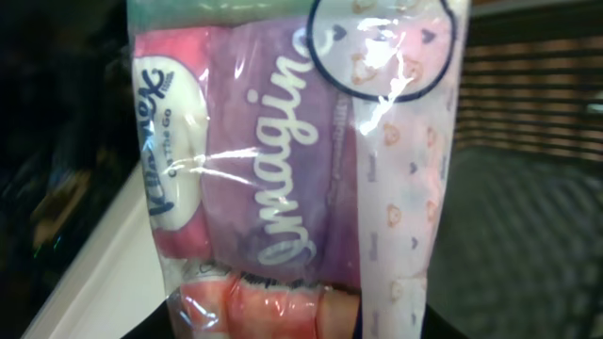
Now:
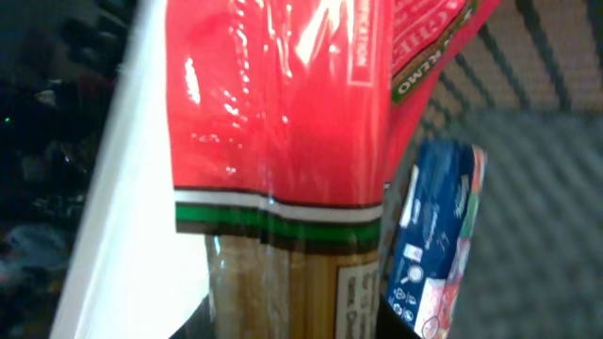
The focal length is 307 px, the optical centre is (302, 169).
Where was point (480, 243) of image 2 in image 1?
[469, 252]
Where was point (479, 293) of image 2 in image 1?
[463, 291]
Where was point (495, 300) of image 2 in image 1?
[476, 297]
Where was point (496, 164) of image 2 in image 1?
[487, 192]
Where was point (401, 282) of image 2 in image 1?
hidden
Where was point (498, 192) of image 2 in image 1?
[487, 214]
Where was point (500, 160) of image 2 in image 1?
[491, 190]
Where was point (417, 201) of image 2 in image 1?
hidden
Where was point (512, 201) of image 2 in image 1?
[497, 221]
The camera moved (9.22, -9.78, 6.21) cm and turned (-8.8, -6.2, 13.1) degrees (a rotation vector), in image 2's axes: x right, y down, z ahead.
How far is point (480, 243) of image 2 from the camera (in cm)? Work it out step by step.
Same point in image 1: (469, 252)
Lens distortion: small
With the camera's turn undone = (469, 252) rotated by (8.8, 6.2, -13.1) degrees = (521, 162)
Shift in y = 162 - 243 = -81 px
Pixels from centre = 162 - 169 = -7 px
Depth = (focal length * move down - pixels from centre * move ahead) / shift = (307 * (-9.78) - (-7) * 6.21) / (-81) = (-3002.46 - (-43.47)) / (-81) = -2958.99 / (-81) = 36.5 cm
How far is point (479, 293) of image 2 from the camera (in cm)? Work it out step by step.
Same point in image 1: (463, 291)
Lens distortion: small
With the camera's turn undone = (463, 291) rotated by (8.8, 6.2, -13.1) degrees = (520, 202)
Shift in y = 202 - 293 = -91 px
Pixels from centre = 202 - 169 = 33 px
Depth = (focal length * move down - pixels from centre * move ahead) / shift = (307 * (-9.78) - 33 * 6.21) / (-91) = (-3002.46 - 204.93) / (-91) = -3207.39 / (-91) = 35.2 cm
